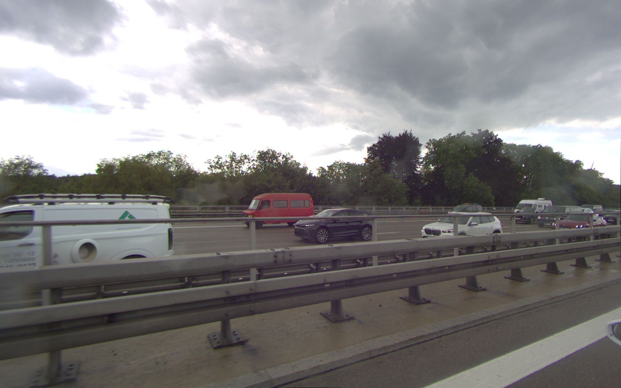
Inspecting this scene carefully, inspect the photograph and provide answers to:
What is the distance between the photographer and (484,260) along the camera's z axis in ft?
16.4

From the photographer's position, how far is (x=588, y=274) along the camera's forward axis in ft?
20.2

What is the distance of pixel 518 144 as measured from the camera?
79.9 metres

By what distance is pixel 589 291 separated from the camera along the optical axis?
5.36 meters

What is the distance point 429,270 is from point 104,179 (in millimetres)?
44885

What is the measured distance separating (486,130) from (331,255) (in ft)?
241

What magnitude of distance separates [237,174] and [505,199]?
5646cm

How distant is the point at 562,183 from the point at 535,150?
10.7 meters

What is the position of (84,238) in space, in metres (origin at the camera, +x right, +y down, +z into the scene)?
(-5.03, 0.89, 7.01)

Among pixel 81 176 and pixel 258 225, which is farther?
pixel 81 176

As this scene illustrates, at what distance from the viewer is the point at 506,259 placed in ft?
17.1

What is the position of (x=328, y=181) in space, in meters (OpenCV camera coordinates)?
(2.64, -2.46, 54.25)

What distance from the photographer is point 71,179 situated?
50919mm

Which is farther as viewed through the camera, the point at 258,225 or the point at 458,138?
the point at 458,138

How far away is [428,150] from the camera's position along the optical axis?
67946 mm

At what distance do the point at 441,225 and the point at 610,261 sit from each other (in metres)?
6.97

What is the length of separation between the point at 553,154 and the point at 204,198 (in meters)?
79.4

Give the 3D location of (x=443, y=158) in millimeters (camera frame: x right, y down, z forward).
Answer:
(25164, -6963, 61390)

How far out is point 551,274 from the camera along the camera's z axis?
607 centimetres

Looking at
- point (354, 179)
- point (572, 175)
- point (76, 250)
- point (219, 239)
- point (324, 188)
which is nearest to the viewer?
point (76, 250)

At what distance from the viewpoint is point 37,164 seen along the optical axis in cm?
6511

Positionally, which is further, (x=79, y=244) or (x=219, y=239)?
(x=219, y=239)

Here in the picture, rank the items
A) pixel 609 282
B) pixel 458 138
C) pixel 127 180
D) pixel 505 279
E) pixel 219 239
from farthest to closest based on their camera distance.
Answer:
pixel 458 138 > pixel 127 180 > pixel 219 239 > pixel 609 282 > pixel 505 279
